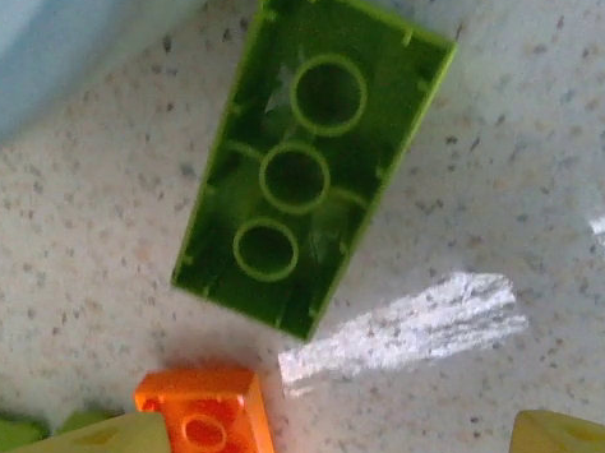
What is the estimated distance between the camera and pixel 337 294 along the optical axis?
0.124 meters

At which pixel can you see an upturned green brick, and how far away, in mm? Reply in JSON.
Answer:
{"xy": [310, 149], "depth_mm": 92}

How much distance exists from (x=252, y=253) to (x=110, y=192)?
1.72 inches

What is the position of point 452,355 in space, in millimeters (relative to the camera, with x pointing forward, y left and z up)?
(125, -39, -33)

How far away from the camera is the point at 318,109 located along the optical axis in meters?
0.098

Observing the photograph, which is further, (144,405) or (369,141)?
(144,405)

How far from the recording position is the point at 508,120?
101 mm

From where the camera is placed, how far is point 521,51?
3.78 inches

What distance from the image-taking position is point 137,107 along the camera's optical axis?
11.5cm

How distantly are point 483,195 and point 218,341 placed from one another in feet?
0.257

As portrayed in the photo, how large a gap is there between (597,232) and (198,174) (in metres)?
0.091

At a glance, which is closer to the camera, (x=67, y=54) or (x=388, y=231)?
(x=67, y=54)

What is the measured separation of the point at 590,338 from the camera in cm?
11.6

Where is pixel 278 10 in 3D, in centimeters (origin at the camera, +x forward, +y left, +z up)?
(9.2, 0.4, 3.9)

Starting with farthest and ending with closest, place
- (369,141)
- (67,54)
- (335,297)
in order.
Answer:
1. (335,297)
2. (369,141)
3. (67,54)

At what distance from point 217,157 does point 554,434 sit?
0.242 ft

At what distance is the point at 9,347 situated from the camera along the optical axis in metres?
0.151

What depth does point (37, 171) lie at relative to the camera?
12.6cm
